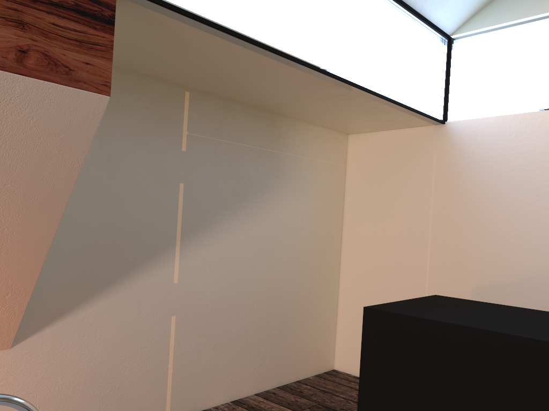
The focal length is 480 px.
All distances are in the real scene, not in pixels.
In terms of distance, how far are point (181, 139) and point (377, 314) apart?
1.44 meters

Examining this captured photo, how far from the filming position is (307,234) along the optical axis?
3522 millimetres

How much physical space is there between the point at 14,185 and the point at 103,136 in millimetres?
856

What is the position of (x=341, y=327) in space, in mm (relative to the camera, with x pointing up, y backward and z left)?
(-835, -3830, -538)

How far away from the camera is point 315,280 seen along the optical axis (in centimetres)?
362

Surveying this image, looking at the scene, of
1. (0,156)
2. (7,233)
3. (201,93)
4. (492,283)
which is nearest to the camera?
(0,156)

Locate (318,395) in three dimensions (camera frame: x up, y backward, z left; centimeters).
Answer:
(-118, -328, -30)

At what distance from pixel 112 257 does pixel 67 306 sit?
0.31 metres

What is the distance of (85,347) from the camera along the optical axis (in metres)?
2.36

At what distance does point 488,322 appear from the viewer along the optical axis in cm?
212

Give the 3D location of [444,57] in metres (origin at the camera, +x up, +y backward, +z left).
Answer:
(1.17, -3.32, -1.19)

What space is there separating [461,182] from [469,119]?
1.42 ft

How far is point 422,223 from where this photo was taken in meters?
3.36

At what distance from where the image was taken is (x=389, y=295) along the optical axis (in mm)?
3530

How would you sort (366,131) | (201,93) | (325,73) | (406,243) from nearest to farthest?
1. (325,73)
2. (201,93)
3. (406,243)
4. (366,131)

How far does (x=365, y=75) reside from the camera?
2.67m

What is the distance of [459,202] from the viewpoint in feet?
10.5

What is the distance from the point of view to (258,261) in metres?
3.17

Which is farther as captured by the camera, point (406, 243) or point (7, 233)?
point (406, 243)

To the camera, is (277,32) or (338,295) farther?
(338,295)

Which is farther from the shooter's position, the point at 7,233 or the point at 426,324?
the point at 426,324

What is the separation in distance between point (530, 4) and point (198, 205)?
2.42 m

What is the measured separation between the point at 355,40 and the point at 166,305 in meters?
1.81
